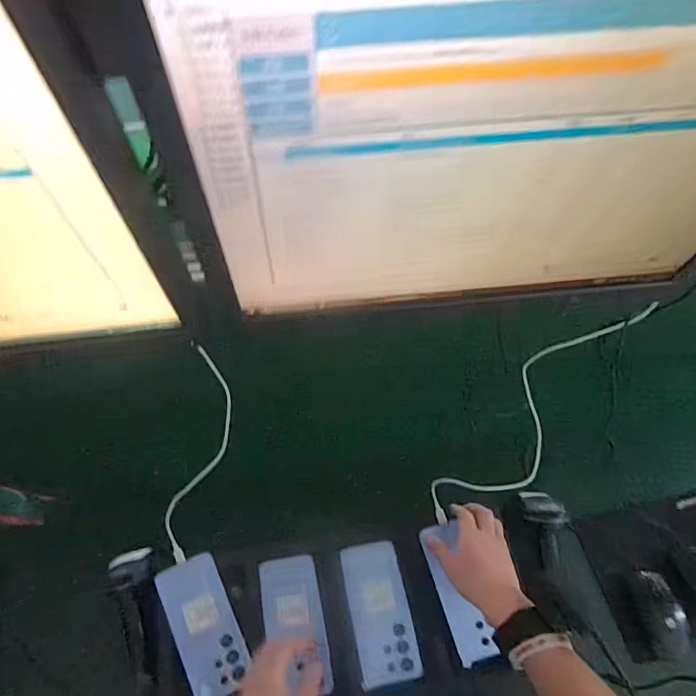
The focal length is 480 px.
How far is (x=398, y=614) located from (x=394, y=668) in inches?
2.48

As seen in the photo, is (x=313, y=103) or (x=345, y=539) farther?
(x=345, y=539)

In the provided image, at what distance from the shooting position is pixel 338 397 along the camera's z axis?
714 millimetres

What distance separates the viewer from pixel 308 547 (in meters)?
0.647

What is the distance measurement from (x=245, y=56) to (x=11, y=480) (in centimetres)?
73.2

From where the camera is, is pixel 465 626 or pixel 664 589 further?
pixel 664 589

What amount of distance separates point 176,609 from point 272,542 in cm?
14.7

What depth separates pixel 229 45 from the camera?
198mm

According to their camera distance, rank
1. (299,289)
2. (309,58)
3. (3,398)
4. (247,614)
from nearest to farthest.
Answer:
(309,58), (299,289), (247,614), (3,398)

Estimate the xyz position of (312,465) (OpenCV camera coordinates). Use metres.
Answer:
(-0.052, 0.171, 0.680)

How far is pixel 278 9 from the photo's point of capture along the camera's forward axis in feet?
0.624

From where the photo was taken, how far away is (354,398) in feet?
2.346

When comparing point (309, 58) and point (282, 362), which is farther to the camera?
point (282, 362)

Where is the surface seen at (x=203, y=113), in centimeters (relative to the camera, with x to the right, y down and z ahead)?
(-6.5, -10.3, 22.1)

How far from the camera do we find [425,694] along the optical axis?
56.8 centimetres

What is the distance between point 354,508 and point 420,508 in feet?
0.306

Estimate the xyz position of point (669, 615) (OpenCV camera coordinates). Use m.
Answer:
(0.438, 0.366, 0.654)

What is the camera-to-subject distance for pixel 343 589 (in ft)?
2.061

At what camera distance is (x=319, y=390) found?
71.2cm

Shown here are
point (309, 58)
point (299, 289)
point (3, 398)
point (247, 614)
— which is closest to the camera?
point (309, 58)

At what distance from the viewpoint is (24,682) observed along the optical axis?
0.642 metres

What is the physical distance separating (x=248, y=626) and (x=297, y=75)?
625 mm

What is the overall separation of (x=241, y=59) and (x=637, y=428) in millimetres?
781
